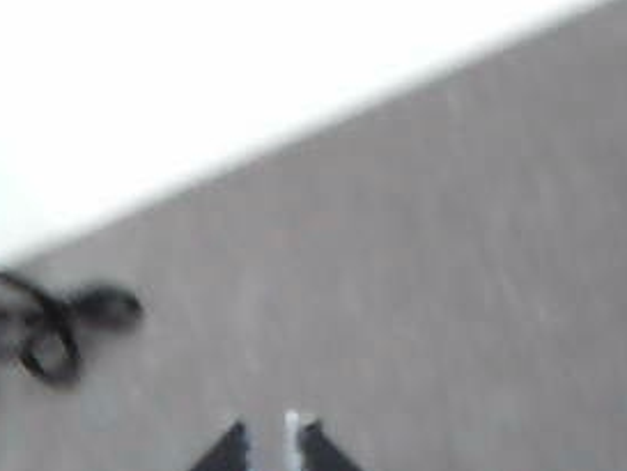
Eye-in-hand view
the surface at 189,70 range from camera: 0.78m
camera range to the surface at 400,449: 0.44m
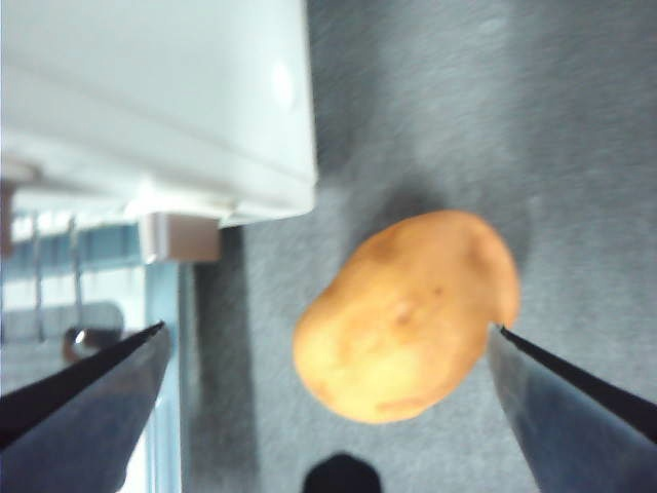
the potato near 406,313 range from camera: 0.16m
camera range to the surface at 199,314: 0.25m
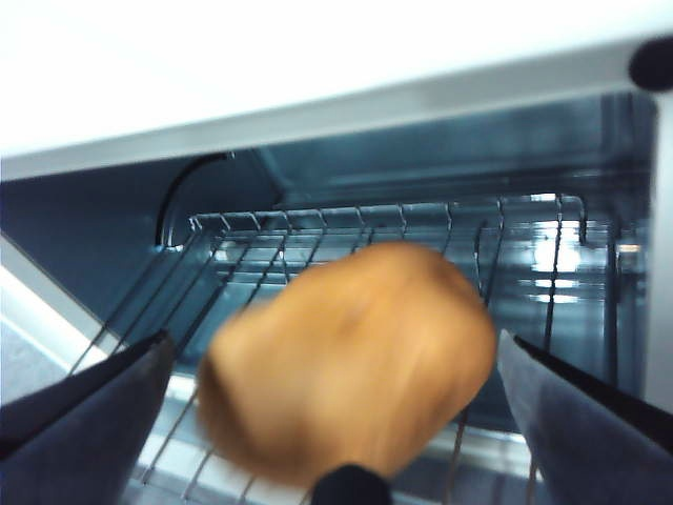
the potato near 348,357 range from camera: 0.11m
camera range to the surface at 565,84: 0.07m
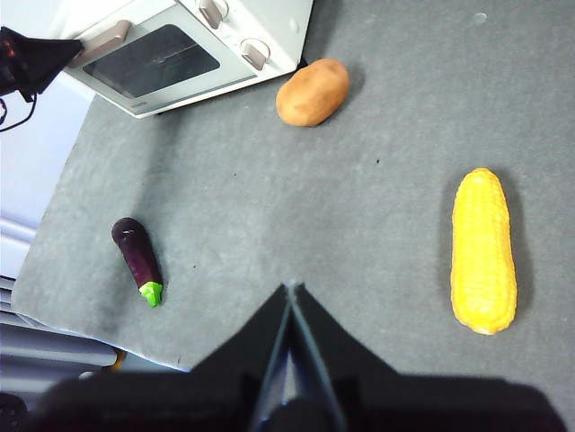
the small purple eggplant near 137,262 range from camera: 0.56m
camera range to the surface at 99,13: 0.48m
